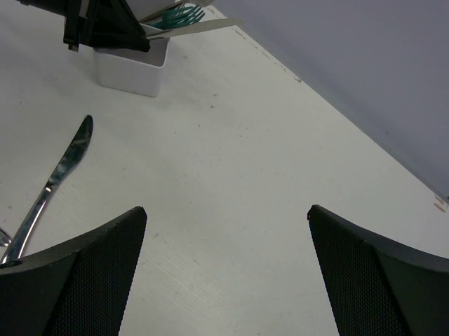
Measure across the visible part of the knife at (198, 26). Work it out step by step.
Real size ≈ 13.0 cm
Edges: (146, 36), (242, 19)
Size in pixels = sqrt((242 - 146)^2 + (36 - 19)^2) = 97 px
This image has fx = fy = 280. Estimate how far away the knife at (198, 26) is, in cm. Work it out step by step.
Depth = focal length * real size / size in pixels = 280 * 13.0 / 97 = 37.5 cm
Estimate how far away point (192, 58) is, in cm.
49.6
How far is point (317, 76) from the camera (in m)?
0.589
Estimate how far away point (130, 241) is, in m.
0.126
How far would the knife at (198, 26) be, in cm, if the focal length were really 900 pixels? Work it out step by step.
Depth = focal length * real size / size in pixels = 900 * 13.0 / 97 = 120.6 cm
